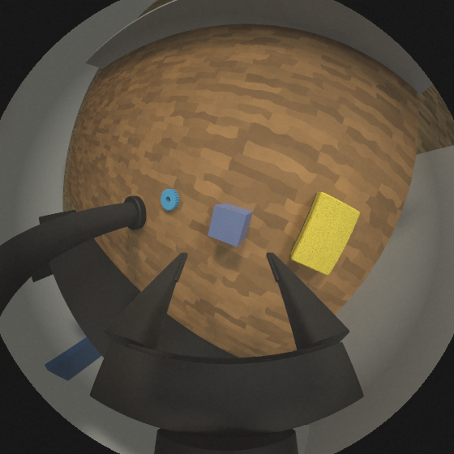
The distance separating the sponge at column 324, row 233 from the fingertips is 15 centimetres.
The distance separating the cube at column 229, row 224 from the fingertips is 8 centimetres.
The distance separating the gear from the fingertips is 22 centimetres.
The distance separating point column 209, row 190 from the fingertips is 17 centimetres.
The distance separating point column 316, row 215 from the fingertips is 14 centimetres.
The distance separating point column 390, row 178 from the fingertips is 31 centimetres.
